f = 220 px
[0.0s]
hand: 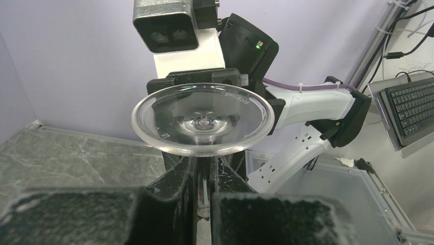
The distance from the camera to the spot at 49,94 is 73.2 centimetres.
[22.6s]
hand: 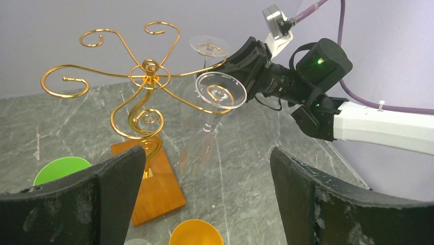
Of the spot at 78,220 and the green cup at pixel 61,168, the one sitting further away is the green cup at pixel 61,168.
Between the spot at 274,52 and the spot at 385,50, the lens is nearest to the spot at 274,52.
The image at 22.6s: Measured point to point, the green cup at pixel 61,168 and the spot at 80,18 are 38.1 centimetres apart.
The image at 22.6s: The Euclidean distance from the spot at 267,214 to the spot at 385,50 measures 55.6 centimetres.
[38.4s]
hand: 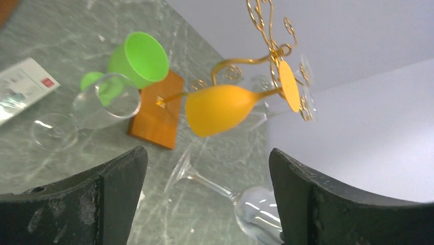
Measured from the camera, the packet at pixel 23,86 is 32.3 centimetres away.
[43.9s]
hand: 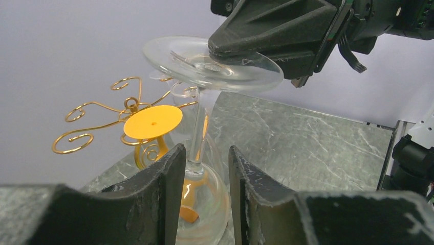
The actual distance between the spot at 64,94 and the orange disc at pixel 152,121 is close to 44.9 centimetres.
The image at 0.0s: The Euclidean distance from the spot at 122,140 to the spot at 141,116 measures 73.0 centimetres.
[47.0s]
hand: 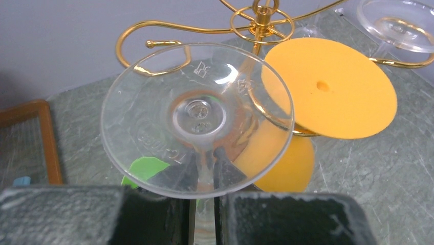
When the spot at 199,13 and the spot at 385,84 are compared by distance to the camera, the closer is the spot at 385,84.
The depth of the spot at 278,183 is 18.2 centimetres.
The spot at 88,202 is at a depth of 3.3 centimetres.
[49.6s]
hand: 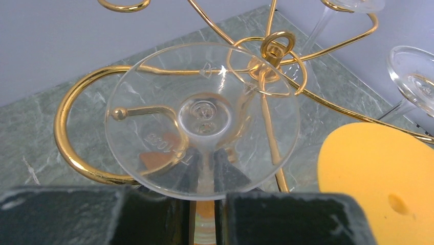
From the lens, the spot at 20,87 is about 41.2 centimetres away.
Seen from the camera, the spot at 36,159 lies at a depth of 37.8 centimetres.
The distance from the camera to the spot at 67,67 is 44.8 centimetres.
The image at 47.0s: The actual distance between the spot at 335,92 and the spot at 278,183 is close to 9.1 centimetres.
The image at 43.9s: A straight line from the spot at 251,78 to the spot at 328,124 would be 74.9 centimetres long.
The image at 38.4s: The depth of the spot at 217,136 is 73.5 centimetres.
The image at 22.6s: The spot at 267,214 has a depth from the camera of 56.0 centimetres.
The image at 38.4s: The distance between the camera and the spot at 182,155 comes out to 58.9 centimetres.
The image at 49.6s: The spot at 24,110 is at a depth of 41.5 centimetres.
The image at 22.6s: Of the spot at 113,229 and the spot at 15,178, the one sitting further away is the spot at 15,178.
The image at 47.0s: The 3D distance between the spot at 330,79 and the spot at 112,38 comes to 52.0 centimetres.
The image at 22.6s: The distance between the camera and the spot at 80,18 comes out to 53.5 centimetres.
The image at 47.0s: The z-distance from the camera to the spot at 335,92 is 12.1 centimetres.
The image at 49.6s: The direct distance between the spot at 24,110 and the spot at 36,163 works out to 11.5 centimetres.
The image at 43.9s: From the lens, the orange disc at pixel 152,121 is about 28.2 centimetres away.
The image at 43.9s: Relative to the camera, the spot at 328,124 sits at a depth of 76.3 centimetres.
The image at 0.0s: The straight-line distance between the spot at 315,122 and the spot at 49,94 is 81.8 centimetres.
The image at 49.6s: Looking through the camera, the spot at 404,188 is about 9.0 centimetres away.
